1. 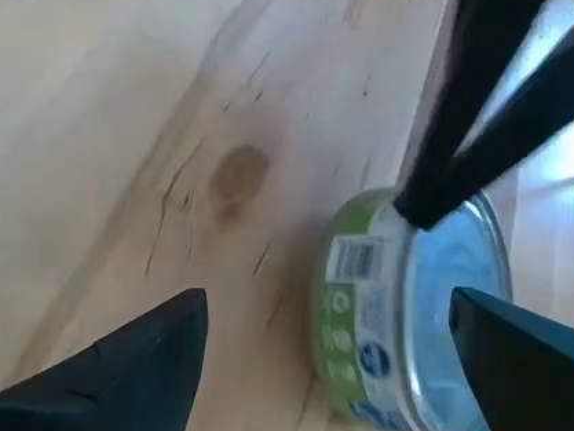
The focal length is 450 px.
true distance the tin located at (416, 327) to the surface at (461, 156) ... 4.6 centimetres
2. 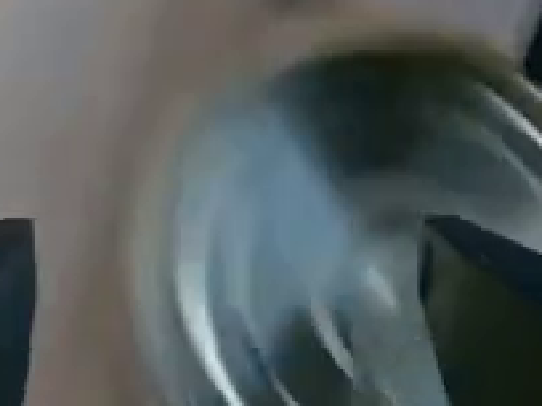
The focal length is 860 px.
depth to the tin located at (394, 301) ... 15.4 centimetres
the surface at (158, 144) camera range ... 17.5 centimetres
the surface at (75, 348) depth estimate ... 15.8 centimetres
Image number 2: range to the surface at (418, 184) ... 15.9 centimetres
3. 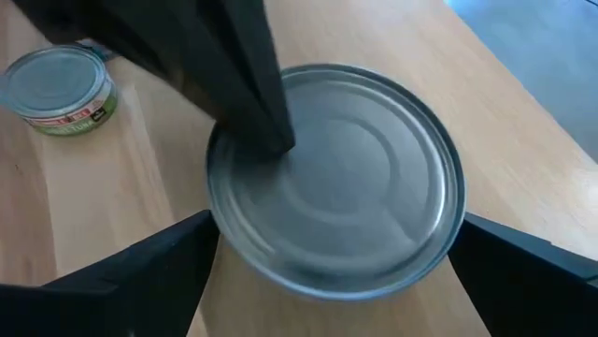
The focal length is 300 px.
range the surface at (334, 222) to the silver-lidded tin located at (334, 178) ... 1.5 centimetres
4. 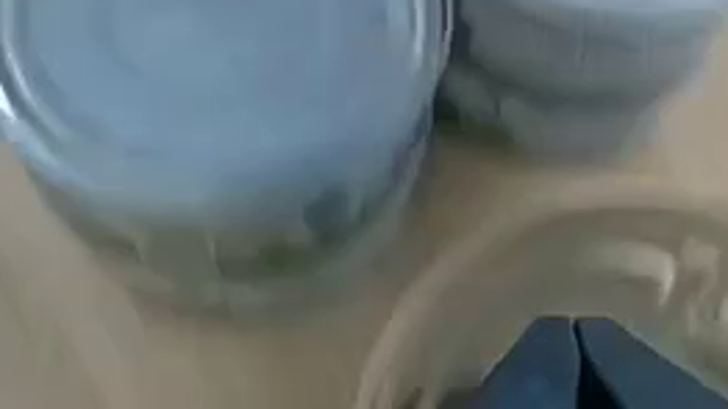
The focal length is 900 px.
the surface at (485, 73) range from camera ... 19.8 centimetres
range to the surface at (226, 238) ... 16.6 centimetres
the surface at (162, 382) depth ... 35.1 centimetres
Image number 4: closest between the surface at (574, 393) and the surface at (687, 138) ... The surface at (574, 393)
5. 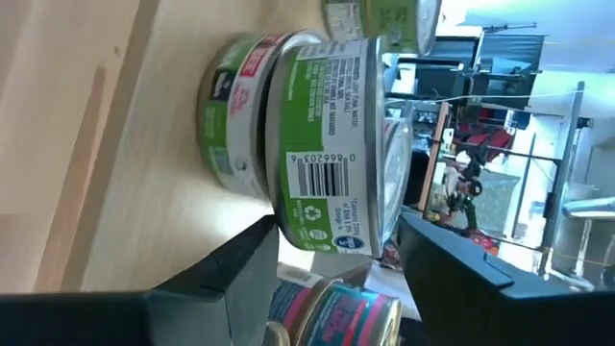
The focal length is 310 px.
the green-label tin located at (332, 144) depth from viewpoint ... 10.4 centimetres
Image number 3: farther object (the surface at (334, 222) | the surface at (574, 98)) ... The surface at (574, 98)
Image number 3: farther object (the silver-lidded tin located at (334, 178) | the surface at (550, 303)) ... The silver-lidded tin located at (334, 178)
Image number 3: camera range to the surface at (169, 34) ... 7.9 centimetres
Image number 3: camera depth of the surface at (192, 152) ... 29.3 centimetres
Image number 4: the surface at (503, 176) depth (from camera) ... 22.7 centimetres
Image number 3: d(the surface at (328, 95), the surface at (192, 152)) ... 21.7 centimetres
